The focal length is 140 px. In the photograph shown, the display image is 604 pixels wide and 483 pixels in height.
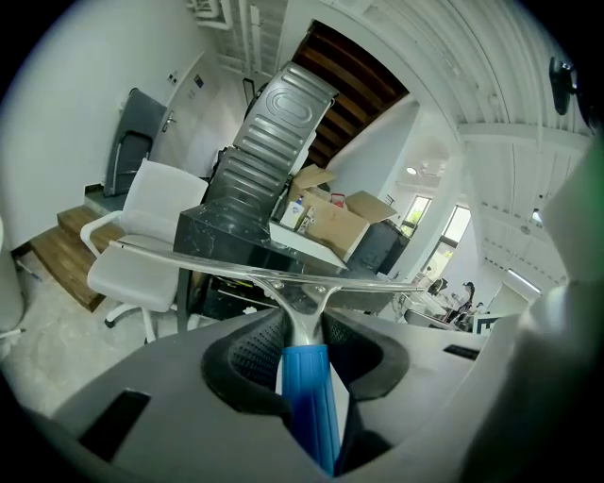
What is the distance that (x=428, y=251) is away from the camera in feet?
4.967

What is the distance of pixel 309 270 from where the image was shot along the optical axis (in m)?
0.502

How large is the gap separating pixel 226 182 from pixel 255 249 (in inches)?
34.01

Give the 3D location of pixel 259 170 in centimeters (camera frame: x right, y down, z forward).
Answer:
(-34.0, -55.2, 101.5)

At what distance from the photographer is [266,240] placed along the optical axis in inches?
19.59

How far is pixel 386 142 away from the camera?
4.678 feet

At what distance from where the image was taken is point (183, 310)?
472 millimetres

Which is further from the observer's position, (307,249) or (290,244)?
(307,249)

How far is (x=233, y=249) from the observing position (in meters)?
0.417

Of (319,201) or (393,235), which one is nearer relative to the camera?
(319,201)

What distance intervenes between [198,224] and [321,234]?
81.8 centimetres

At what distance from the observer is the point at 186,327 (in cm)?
51.4

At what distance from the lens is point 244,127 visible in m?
0.850

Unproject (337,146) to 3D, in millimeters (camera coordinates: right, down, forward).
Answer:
(610, -1679, 2222)

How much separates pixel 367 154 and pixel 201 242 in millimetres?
2197

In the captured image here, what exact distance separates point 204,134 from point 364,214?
3598mm

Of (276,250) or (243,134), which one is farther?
(243,134)

